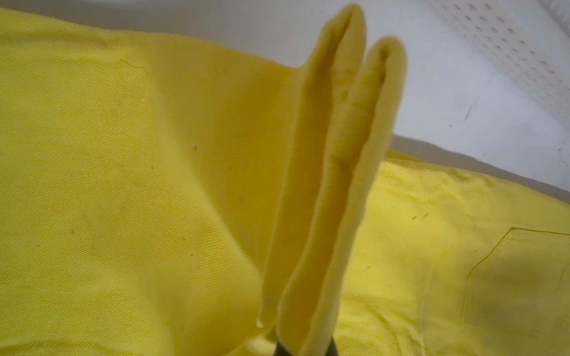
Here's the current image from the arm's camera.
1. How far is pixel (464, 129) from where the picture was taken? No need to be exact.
24 centimetres
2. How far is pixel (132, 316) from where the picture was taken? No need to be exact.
22 centimetres
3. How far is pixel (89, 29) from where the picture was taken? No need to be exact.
17 centimetres
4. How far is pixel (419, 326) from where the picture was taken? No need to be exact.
27 centimetres
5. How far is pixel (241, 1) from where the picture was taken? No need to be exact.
18 centimetres
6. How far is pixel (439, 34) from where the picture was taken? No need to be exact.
21 centimetres
